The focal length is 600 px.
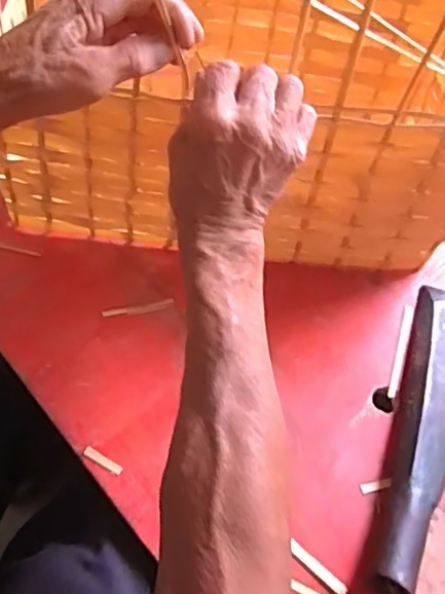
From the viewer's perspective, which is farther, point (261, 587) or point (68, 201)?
point (68, 201)

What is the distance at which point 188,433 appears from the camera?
355mm

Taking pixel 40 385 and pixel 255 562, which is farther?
pixel 40 385

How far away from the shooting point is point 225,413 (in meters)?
0.352

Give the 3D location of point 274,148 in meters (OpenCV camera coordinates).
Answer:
(0.033, -0.094, 0.369)

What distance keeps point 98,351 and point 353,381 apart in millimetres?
228

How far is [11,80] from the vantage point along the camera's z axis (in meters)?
0.318

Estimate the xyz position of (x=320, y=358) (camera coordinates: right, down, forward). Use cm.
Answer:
(8.7, 5.3, 56.0)

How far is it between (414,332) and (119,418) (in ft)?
0.913

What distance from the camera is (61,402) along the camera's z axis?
0.511m

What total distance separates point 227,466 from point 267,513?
3.1cm

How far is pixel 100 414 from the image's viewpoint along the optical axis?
0.506 metres

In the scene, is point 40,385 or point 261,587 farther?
point 40,385

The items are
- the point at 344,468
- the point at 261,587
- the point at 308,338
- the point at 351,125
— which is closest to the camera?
the point at 261,587

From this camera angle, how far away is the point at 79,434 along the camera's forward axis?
49.7cm

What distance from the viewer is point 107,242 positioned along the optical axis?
59.0 centimetres

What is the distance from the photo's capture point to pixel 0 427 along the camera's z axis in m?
0.580

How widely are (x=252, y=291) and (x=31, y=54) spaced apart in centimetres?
19.7

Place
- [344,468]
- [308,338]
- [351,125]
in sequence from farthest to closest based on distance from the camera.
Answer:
[308,338] > [344,468] > [351,125]

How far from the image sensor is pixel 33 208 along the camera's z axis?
0.558 m

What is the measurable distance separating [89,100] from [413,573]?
38.4cm

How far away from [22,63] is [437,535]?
44.9 cm

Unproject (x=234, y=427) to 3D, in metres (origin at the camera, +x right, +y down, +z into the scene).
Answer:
(0.006, 0.072, 0.349)
